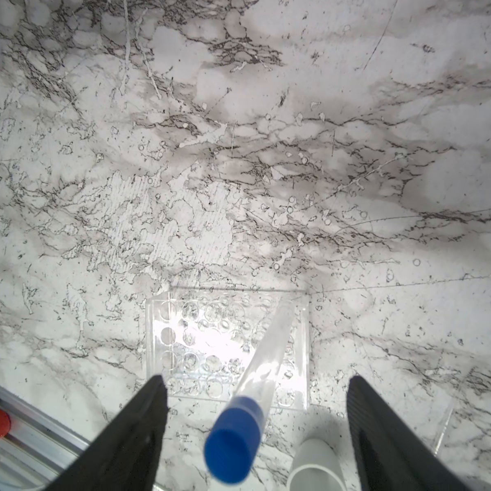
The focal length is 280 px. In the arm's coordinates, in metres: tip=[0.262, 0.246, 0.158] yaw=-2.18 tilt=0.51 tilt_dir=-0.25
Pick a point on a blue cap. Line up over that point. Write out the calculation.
Blue cap: pixel (233, 442)
Where the gripper would land: (255, 392)
Error right in the image ≈ -0.004 m
Error up in the image ≈ -0.006 m
Image right, in the arm's axes = (cos(yaw), sin(yaw)) = (cos(-2.18), sin(-2.18)) = (-0.572, -0.820)
Image up, in the arm's axes = (-sin(yaw), cos(yaw)) = (0.820, -0.572)
Move = error right · image right + error up · image up = -0.004 · (-0.572, -0.820) + (-0.006) · (0.820, -0.572) = (-0.003, 0.007) m
Target = tip + move = (0.262, 0.246) + (-0.003, 0.007) = (0.259, 0.253) m
Length of the move = √((-0.003)² + 0.007²) = 0.008 m
Lined up before the move (within 0.02 m)? 0.008 < 0.02, so yes
